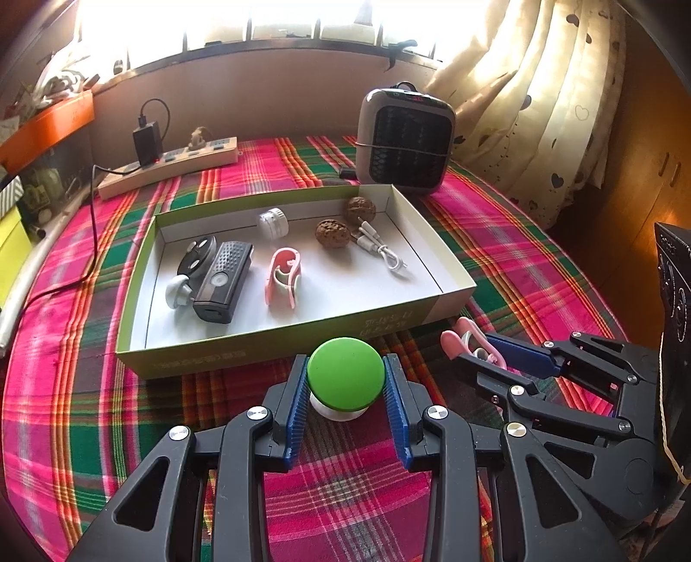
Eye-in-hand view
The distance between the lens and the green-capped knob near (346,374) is 10.5 centimeters.
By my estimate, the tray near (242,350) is 13.7 centimeters from the camera.
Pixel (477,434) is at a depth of 6.8 centimeters.
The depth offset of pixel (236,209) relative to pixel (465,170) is -23.2 centimeters.
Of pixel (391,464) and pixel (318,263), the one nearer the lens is pixel (391,464).
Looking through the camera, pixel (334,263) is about 21.9 centimeters away.
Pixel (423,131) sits 25.2 centimeters from the camera.
